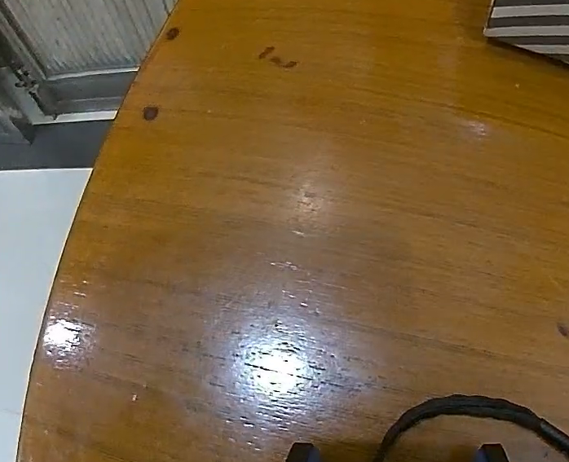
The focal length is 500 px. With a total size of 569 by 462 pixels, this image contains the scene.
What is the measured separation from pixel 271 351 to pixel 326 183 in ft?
0.174

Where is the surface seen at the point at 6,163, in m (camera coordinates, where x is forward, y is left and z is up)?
(1.262, 0.794, 0.224)

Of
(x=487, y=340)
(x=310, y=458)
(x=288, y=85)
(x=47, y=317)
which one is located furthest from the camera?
(x=288, y=85)

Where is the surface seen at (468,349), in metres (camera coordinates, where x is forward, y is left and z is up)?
(0.126, -0.049, -0.032)

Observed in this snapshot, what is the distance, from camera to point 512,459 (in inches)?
4.40

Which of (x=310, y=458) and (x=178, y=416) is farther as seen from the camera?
(x=178, y=416)

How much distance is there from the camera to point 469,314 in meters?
0.130

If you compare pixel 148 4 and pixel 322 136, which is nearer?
pixel 322 136

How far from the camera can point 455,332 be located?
128 mm

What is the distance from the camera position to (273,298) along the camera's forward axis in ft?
0.459

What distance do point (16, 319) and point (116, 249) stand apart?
1.092 m

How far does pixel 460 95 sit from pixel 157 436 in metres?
0.144

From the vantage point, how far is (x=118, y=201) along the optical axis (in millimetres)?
162

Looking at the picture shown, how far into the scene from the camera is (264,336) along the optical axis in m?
0.136

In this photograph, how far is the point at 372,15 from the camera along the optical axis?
183mm

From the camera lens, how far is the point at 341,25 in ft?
0.596

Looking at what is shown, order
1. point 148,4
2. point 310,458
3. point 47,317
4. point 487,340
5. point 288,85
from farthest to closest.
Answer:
point 148,4
point 288,85
point 47,317
point 487,340
point 310,458

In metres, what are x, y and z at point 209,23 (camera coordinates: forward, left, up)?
(0.192, 0.034, 0.085)

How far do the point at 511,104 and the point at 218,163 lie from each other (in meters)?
0.100

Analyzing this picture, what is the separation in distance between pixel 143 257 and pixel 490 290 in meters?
0.104

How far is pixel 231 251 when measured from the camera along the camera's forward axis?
148 millimetres

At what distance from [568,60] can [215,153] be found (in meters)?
0.130
